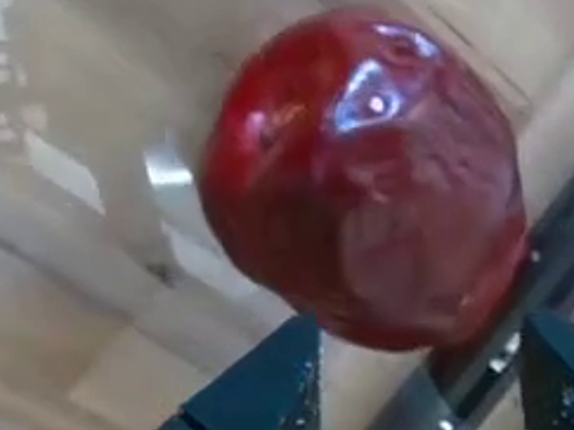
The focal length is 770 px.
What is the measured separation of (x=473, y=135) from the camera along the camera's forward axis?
16.5 cm

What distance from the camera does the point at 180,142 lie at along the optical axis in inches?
8.46

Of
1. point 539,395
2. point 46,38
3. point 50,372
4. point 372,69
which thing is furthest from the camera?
point 50,372

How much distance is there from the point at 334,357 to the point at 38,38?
0.413 ft

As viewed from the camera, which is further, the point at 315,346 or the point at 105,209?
the point at 105,209

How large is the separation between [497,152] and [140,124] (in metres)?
0.097

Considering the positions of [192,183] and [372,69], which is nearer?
[372,69]

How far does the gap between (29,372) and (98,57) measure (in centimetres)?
9.2

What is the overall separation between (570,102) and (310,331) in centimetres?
17.3

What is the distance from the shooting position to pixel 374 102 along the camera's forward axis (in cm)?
15.6

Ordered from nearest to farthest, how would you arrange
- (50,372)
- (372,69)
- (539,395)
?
(539,395) → (372,69) → (50,372)

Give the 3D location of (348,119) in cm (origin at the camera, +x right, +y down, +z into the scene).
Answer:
(1.3, -1.9, 15.5)

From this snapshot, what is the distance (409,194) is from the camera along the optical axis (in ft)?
0.518

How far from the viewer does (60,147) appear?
208mm

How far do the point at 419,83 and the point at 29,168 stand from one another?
10.8cm

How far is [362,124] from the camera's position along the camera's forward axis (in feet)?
0.509

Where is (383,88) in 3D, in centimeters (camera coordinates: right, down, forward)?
(2.0, -2.6, 15.7)

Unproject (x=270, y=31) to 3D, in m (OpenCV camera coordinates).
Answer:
(-0.004, -0.050, 0.211)

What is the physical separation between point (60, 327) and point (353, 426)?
99mm

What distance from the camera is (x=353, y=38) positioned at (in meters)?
0.163

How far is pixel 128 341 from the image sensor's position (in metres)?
0.229

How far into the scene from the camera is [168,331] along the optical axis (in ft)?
0.756

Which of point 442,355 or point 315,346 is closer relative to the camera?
point 315,346
